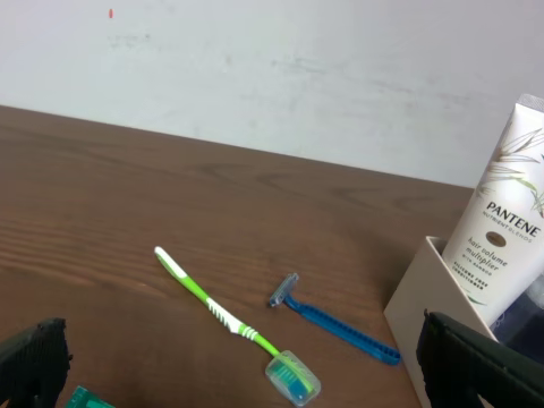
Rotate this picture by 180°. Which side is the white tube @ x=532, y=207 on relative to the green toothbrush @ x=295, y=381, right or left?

left

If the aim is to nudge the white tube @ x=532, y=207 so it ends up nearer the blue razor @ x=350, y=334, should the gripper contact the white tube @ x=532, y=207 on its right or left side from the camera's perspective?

right

